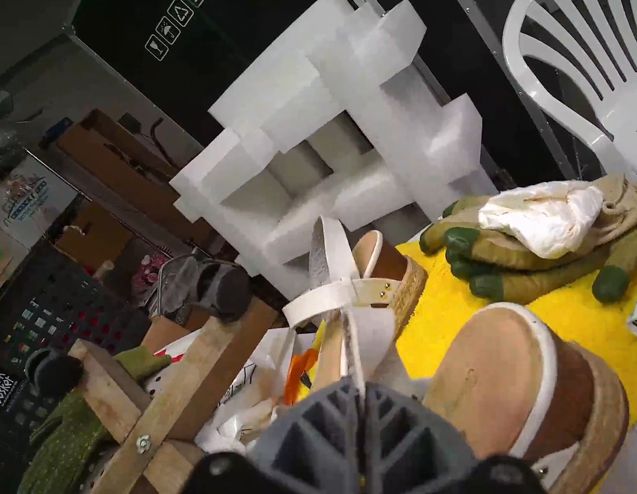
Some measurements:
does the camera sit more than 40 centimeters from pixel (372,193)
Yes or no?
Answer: yes
